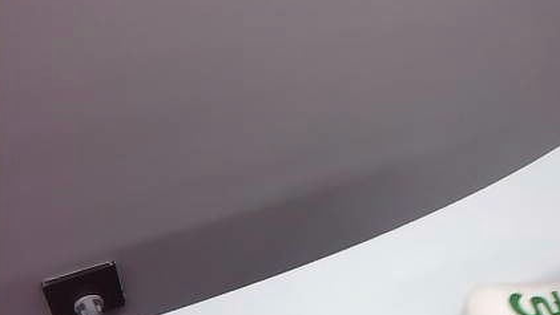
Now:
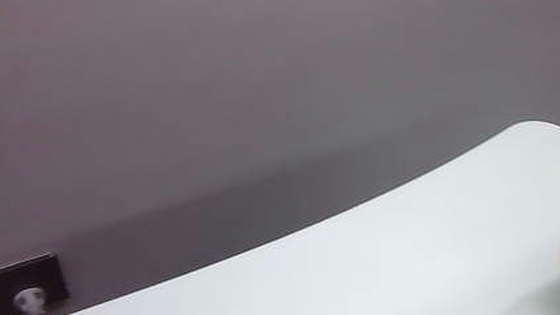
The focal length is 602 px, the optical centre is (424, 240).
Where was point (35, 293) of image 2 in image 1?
[93, 299]
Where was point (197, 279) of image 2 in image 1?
[254, 291]
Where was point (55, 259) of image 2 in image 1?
[114, 268]
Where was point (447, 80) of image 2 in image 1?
[490, 102]
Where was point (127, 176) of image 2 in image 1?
[183, 191]
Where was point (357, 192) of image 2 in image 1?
[398, 210]
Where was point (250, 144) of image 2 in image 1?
[299, 162]
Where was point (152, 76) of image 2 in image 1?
[211, 96]
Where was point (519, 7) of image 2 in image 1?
out of view
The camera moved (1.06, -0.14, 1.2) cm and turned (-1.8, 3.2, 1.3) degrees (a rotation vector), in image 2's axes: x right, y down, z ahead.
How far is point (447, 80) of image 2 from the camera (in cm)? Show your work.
Same point in image 1: (490, 102)
Lens distortion: small
With the camera's turn undone = (490, 102) rotated by (1.8, -3.2, -1.3) degrees = (453, 82)
Parallax in x = 453 - 447 = 6 px, too small to triangulate
Estimated depth ~ 102.1 cm
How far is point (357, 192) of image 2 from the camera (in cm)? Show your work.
Same point in image 1: (398, 210)
Lens distortion: small
With the camera's turn undone = (398, 210) rotated by (1.8, -3.2, -1.3) degrees = (363, 192)
Parallax in x = 363 - 357 = 6 px, too small to triangulate
Estimated depth ~ 107.7 cm
